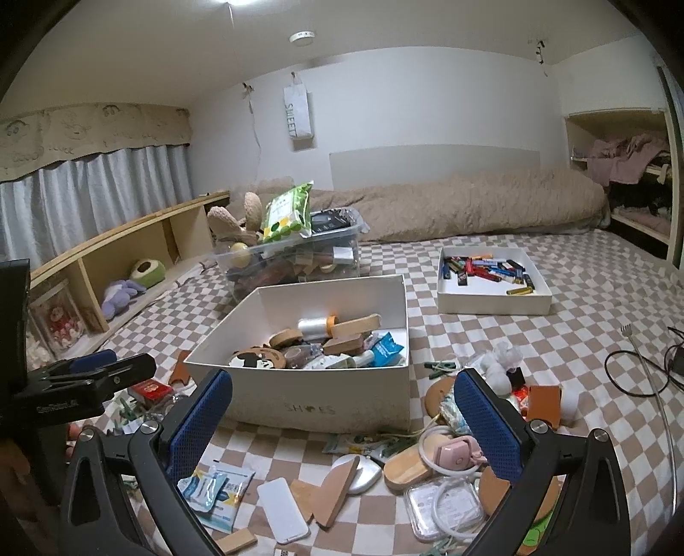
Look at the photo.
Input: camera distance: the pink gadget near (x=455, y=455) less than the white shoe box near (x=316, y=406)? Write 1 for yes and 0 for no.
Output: 1
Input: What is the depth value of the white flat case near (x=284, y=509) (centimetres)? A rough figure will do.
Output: 21
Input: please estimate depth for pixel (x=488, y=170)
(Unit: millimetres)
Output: 1110
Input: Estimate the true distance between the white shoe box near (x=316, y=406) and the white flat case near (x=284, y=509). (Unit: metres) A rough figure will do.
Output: 0.13
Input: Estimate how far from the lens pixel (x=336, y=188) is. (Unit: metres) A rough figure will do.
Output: 1.29
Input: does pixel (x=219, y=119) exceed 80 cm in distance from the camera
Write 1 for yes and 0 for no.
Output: 1
